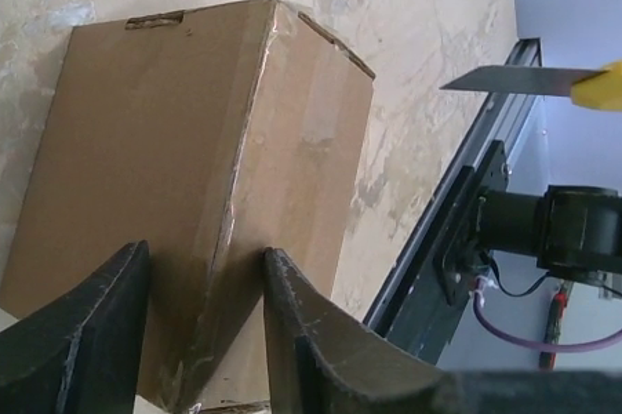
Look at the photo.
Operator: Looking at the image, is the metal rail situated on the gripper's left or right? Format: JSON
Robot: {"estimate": "right"}
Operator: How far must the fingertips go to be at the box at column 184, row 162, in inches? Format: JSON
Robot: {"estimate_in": 1.0}
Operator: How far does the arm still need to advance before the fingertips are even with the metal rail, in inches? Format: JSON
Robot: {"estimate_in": 8.1}
